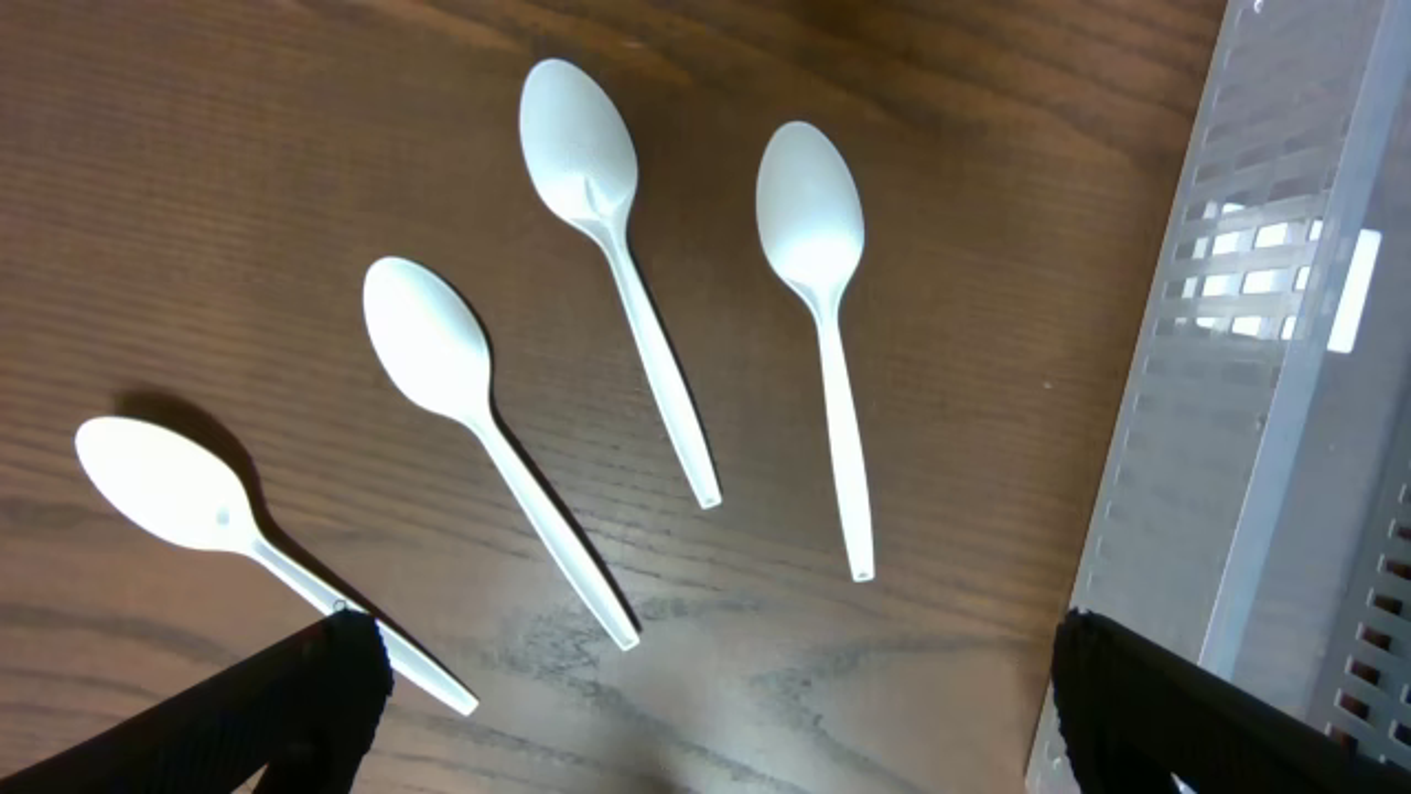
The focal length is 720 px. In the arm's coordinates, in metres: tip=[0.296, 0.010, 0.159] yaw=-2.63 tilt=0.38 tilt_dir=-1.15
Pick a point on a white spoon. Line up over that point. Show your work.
White spoon: at (805, 190)
Where the gripper would land: (691, 451)
Offset right in the image: about 0.040 m
Offset up in the image: about 0.093 m
Image right, in the arm's axes = (cos(yaw), sin(yaw)) = (cos(-2.63), sin(-2.63)) = (-0.872, -0.490)
Image up, in the arm's axes = (-sin(yaw), cos(yaw)) = (0.490, -0.872)
Move = offset right * image right + offset up * image up = 0.040 * (-0.872, -0.490) + 0.093 * (0.490, -0.872) = (0.011, -0.101) m
Target = tip + move = (0.296, 0.010) + (0.011, -0.101) = (0.307, -0.091) m
Length of the move = sqrt(0.011^2 + (-0.101)^2) = 0.102 m
Lined up before the move (within 0.02 m)? 0.102 >= 0.02, so no
